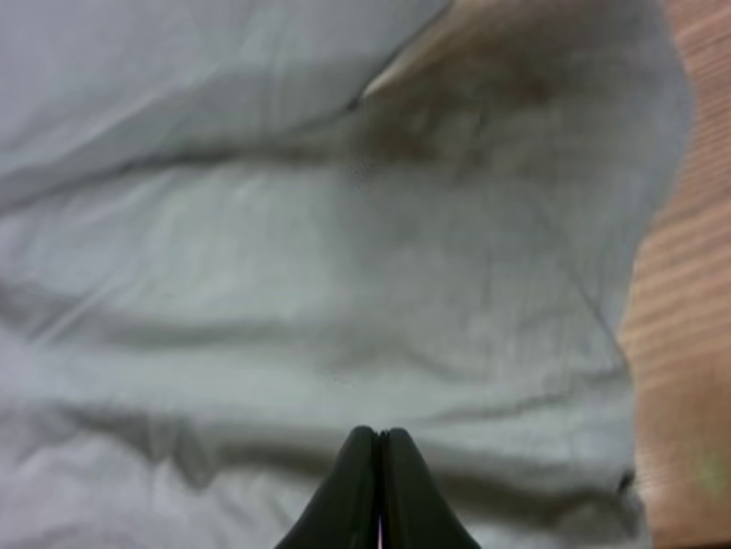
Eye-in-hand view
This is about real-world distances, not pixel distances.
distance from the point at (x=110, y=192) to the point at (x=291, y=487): 18.6 cm
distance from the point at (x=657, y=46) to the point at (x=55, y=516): 42.8 cm
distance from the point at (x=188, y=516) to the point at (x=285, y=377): 14.7 cm
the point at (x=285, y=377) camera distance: 24.2 cm
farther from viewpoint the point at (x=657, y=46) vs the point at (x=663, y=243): The point at (x=663, y=243)
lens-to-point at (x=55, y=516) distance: 34.0 cm
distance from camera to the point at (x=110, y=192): 20.5 cm
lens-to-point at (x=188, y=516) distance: 31.6 cm
